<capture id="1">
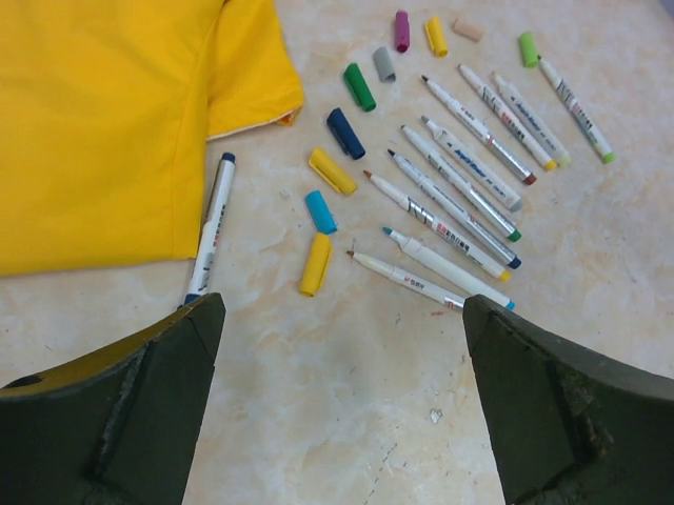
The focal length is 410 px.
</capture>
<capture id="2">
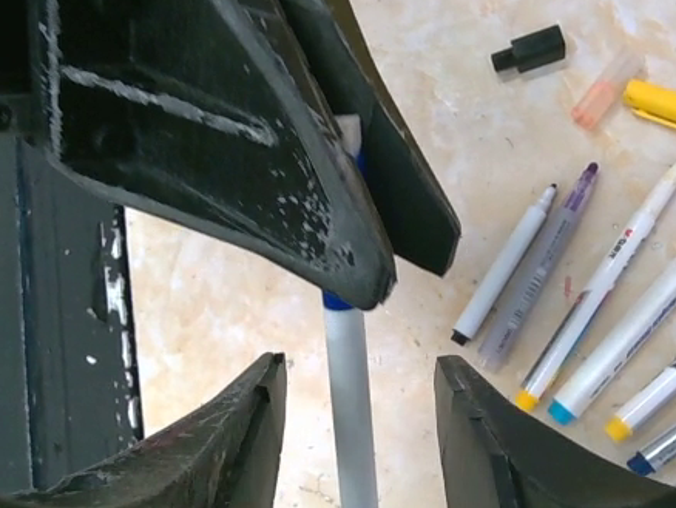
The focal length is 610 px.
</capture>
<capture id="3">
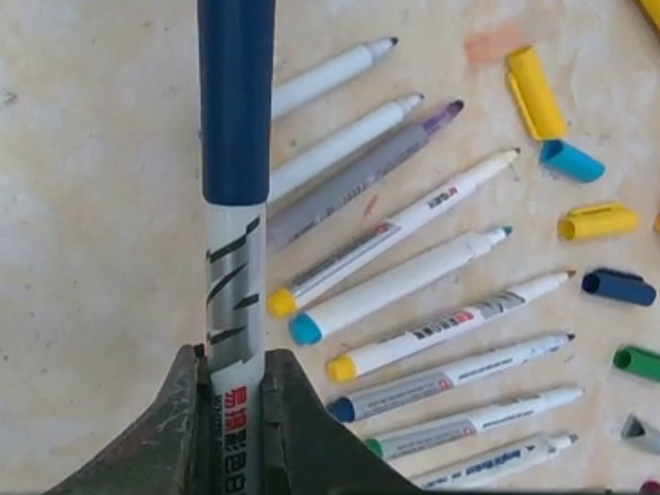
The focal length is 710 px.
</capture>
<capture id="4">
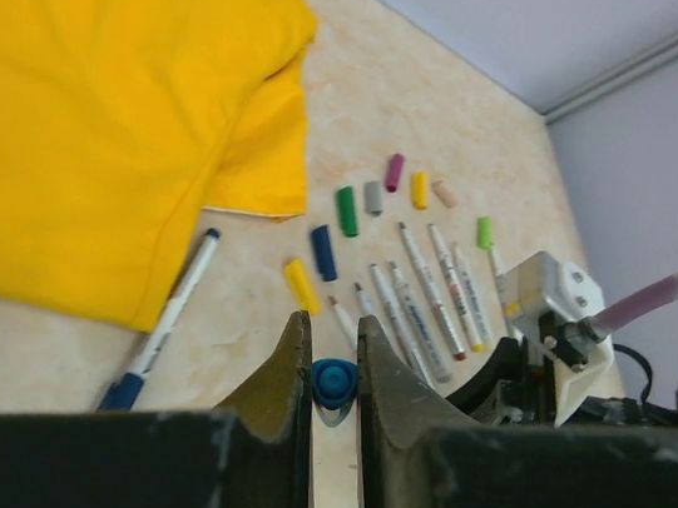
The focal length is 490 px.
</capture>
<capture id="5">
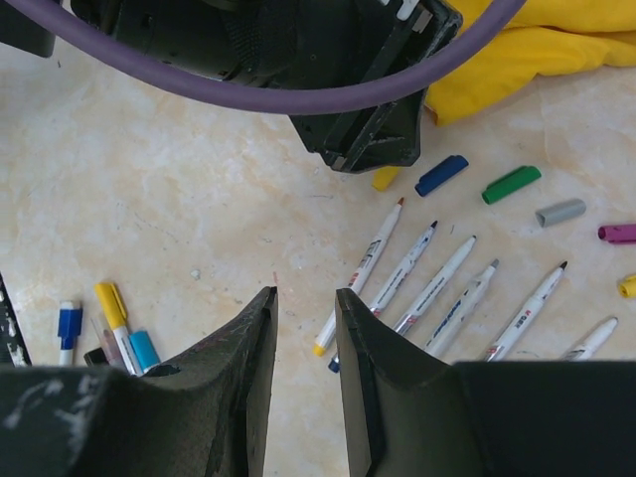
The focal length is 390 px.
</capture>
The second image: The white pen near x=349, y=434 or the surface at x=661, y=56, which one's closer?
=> white pen near x=349, y=434
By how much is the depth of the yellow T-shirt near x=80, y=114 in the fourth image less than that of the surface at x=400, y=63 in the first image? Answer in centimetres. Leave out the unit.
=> 14.5
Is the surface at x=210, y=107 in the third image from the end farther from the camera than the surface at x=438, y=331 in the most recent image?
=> no
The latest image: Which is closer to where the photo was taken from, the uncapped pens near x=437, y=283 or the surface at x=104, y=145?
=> uncapped pens near x=437, y=283
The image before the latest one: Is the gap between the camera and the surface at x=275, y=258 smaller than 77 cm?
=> yes
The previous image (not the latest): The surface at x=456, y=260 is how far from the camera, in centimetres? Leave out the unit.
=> 48.8
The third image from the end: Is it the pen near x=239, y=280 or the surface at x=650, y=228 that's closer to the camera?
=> pen near x=239, y=280
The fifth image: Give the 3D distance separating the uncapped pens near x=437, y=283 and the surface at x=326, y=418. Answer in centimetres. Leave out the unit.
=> 13.0
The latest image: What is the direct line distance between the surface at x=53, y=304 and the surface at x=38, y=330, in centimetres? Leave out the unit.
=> 2.5
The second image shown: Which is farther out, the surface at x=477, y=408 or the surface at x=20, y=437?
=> surface at x=20, y=437
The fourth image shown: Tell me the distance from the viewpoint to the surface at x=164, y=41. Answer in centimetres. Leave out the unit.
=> 26.5
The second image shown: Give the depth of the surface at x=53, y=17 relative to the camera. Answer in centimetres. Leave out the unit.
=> 12.1
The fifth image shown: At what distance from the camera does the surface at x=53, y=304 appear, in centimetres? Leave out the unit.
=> 33.5
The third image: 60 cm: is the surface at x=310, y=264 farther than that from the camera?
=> no
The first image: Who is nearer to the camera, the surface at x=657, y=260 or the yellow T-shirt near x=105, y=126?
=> yellow T-shirt near x=105, y=126
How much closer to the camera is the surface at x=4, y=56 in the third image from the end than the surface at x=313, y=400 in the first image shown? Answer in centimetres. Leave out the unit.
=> 3.9
